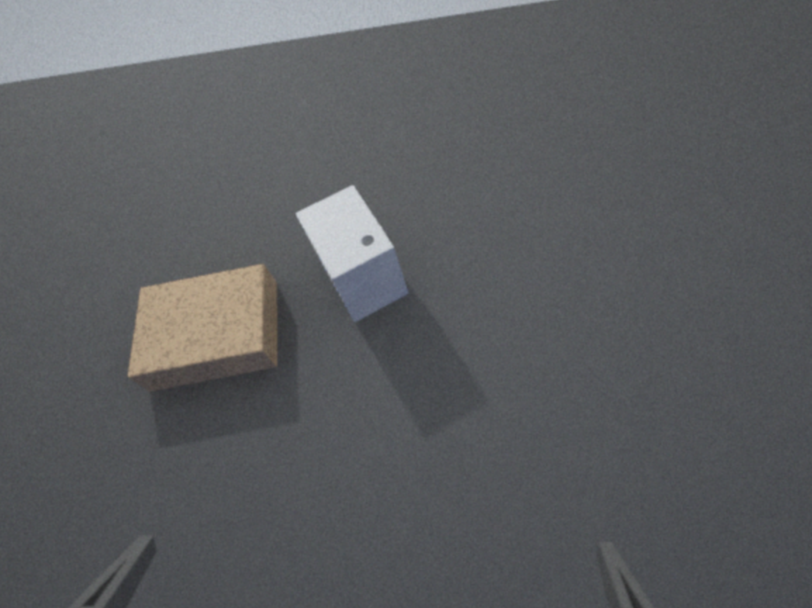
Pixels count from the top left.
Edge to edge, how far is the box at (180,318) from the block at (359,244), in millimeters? 37
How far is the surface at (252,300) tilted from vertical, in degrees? 90
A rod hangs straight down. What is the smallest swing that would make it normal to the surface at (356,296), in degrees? 90
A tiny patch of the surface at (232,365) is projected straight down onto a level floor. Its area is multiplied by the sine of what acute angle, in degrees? 0
